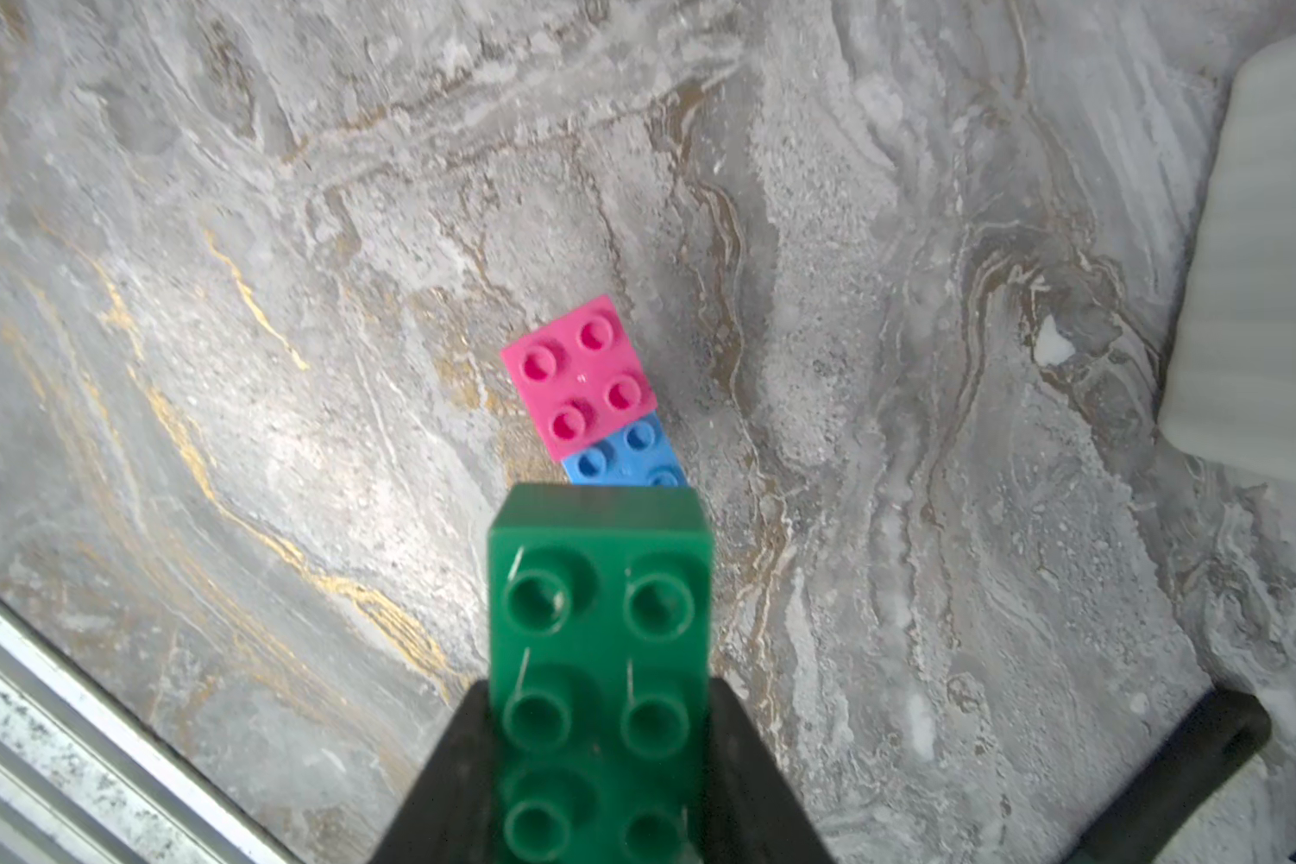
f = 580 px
the location of the pink square brick at [574, 364] relative to the green lego brick at [597, 562], in camera left/right, up/down, forward/back: 0.007 meters left, 0.028 meters up and 0.070 meters forward
the depth move for the green lego brick at [597, 562] to reach the blue block at [632, 457], relative to the camera, is farther
